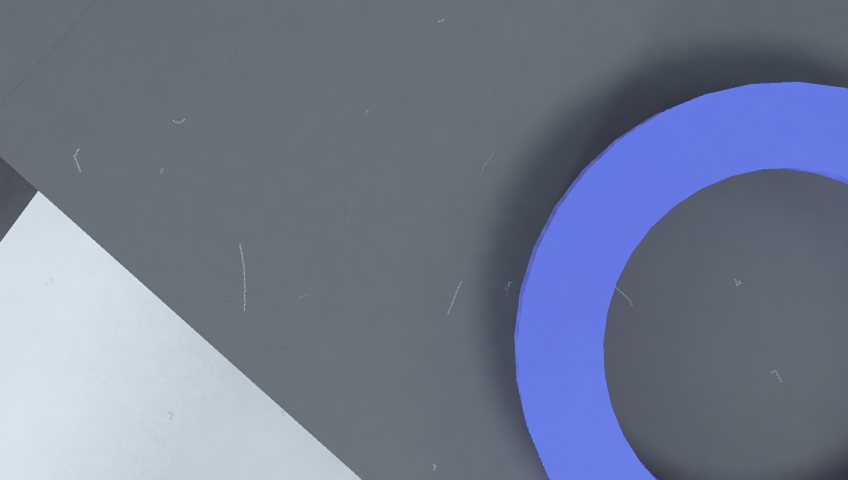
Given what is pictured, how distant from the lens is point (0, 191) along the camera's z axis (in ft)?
2.929

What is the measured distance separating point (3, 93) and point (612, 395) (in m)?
0.145

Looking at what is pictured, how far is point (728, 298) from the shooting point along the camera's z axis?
0.701 m

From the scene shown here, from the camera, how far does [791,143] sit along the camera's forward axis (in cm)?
67.6

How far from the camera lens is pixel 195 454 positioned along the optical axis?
38.74 inches

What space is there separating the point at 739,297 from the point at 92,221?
139 mm

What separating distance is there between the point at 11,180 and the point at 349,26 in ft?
0.733

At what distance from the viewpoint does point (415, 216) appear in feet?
2.298

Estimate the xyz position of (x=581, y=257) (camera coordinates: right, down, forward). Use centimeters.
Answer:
(3.3, 0.4, 67.7)

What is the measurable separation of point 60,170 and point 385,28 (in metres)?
0.076

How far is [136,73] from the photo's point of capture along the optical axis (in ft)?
2.297

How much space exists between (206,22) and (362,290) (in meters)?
0.066

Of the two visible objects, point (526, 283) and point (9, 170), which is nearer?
point (526, 283)

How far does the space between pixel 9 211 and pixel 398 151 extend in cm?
27.1

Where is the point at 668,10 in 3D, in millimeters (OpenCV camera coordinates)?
(52, -49, 700)

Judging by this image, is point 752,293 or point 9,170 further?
point 9,170

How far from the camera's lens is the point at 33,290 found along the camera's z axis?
38.71 inches

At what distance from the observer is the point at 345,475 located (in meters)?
0.984

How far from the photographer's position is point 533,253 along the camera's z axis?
691 mm

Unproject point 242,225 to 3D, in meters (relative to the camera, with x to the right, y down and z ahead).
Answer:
(-0.039, -0.003, 0.701)
